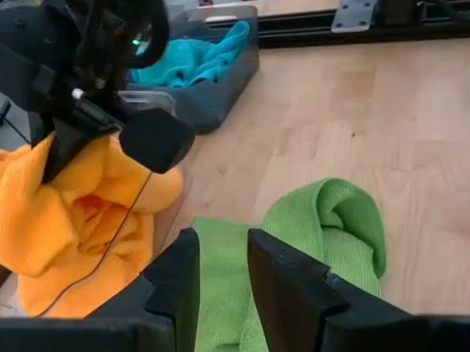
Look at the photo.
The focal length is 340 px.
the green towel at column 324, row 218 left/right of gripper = right
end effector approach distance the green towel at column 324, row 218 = 15.1 cm
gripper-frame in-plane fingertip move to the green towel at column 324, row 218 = 9.6 cm right / 5.8 cm down
